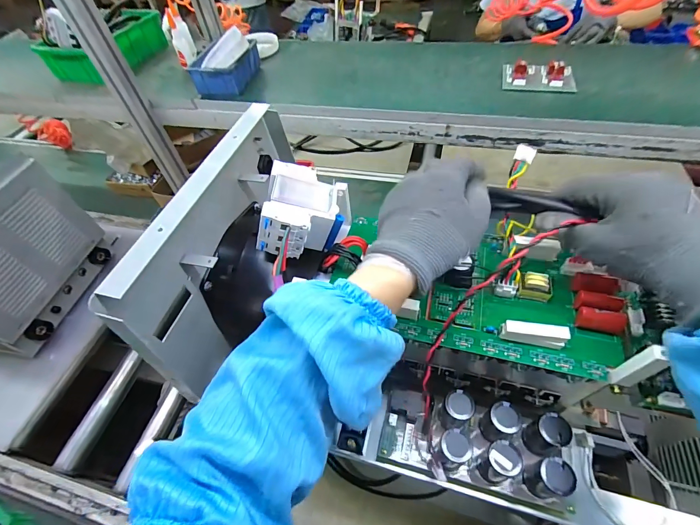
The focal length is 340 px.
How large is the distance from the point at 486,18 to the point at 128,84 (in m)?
1.281

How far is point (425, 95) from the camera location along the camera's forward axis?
0.622 m

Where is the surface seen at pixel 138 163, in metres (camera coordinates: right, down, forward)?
(-0.641, -0.300, 1.030)

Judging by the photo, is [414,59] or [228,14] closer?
[414,59]

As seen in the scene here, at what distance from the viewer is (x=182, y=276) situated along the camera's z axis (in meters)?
0.325

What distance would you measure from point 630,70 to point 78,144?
4.620 feet

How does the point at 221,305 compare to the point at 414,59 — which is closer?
the point at 221,305

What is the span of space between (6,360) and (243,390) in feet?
2.963

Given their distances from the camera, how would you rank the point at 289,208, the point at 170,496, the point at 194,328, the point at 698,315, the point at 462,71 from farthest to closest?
the point at 462,71 > the point at 194,328 > the point at 289,208 > the point at 698,315 > the point at 170,496

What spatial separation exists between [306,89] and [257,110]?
0.363m

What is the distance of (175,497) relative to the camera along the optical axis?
0.626 ft

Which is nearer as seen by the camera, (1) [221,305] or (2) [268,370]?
(2) [268,370]

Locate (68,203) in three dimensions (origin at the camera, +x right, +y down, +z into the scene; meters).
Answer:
(-0.636, -0.133, 0.768)

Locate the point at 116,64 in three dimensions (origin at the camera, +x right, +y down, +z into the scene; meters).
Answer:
(-0.426, -0.362, 0.620)

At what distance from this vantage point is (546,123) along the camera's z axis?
21.32 inches

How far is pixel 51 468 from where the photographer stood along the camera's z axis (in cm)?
65.2

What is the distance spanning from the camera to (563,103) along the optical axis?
555 mm

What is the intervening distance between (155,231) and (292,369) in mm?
167

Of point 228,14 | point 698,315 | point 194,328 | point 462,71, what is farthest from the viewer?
point 228,14

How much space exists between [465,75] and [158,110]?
0.624 m

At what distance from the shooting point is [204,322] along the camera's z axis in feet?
1.217

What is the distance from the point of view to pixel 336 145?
3.868ft

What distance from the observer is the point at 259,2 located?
6.988 feet
